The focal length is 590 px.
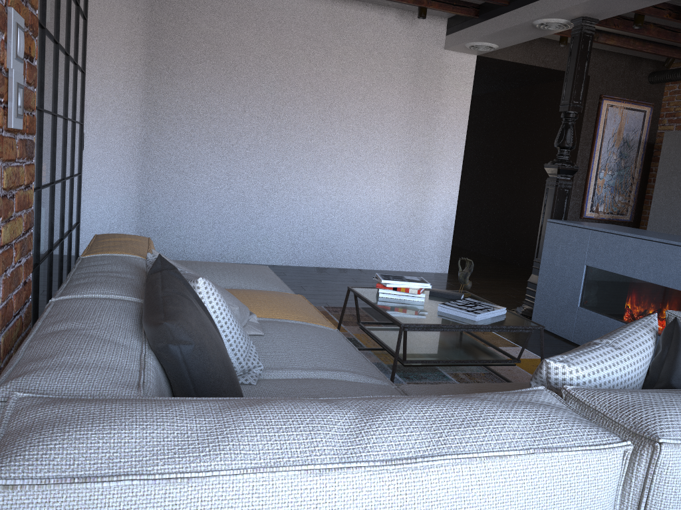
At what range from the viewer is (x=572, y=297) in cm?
421

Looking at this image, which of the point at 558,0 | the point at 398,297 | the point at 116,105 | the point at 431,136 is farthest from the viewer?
the point at 431,136

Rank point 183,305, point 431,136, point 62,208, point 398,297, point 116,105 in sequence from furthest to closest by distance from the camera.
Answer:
point 431,136 > point 116,105 > point 62,208 > point 398,297 > point 183,305

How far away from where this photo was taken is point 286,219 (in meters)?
6.08

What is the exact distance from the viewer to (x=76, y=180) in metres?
4.30

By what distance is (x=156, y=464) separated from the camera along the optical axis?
80cm

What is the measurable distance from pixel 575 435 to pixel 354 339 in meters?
2.71

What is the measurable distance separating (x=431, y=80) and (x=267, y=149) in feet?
6.31

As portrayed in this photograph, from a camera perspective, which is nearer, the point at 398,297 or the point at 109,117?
the point at 398,297

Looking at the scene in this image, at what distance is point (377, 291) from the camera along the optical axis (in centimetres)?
328

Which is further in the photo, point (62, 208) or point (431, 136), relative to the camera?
point (431, 136)

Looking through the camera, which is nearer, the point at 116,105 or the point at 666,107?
the point at 116,105

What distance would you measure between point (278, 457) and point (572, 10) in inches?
181

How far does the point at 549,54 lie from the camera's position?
21.8 ft

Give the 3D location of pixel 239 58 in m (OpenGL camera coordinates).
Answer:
(-0.97, 1.93, -5.66)

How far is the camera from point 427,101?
20.7ft

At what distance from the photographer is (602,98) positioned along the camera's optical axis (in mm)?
6903

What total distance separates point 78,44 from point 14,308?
3.16 metres

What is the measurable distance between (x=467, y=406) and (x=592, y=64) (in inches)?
270

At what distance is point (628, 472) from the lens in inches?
42.2

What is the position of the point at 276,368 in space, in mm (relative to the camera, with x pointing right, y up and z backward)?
(-204, -351, -1890)

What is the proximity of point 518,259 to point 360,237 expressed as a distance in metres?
2.76

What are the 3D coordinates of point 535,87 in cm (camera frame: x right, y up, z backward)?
(259, 229, -785)
